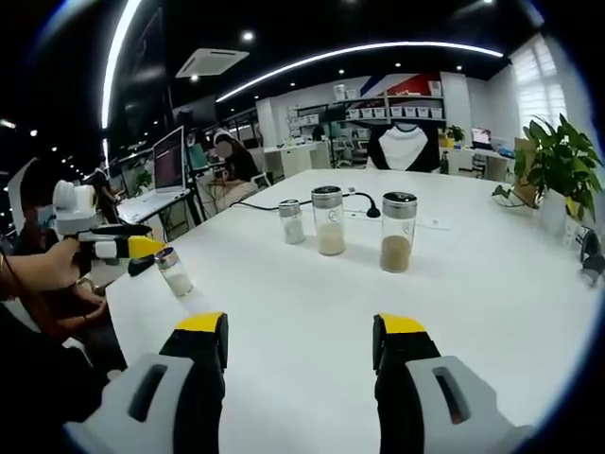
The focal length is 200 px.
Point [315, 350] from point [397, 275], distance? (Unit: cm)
Around 18.1 centimeters, point to point.

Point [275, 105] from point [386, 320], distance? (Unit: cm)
Around 689.3 centimeters, point to point.

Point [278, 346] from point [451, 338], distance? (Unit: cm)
Around 22.2 centimeters, point to point.

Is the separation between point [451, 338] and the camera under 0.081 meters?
No.

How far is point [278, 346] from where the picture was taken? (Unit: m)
About 0.217 meters from the camera.

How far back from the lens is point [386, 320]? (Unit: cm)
Somewhere near 9.0 centimeters.

